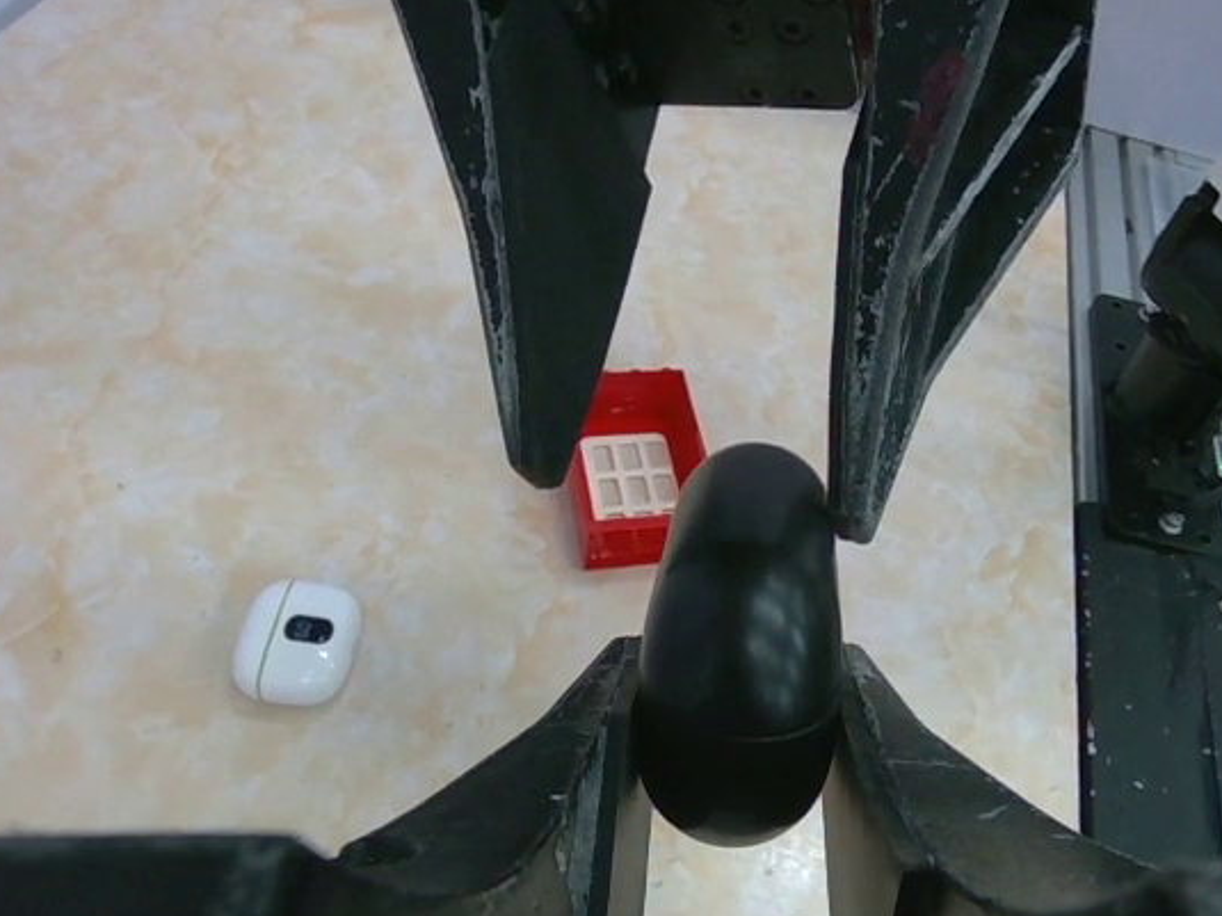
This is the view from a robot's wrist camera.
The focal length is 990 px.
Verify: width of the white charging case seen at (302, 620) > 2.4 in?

No

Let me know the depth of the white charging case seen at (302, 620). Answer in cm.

About 40.2 cm

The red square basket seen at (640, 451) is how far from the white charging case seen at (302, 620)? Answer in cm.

About 18.7 cm

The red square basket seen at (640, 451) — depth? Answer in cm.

About 51.3 cm

